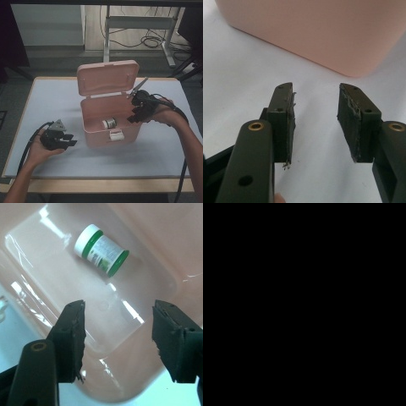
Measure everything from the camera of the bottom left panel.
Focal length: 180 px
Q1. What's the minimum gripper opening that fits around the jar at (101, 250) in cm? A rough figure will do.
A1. About 3 centimeters.

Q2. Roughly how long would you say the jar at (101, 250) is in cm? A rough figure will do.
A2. About 6 centimeters.

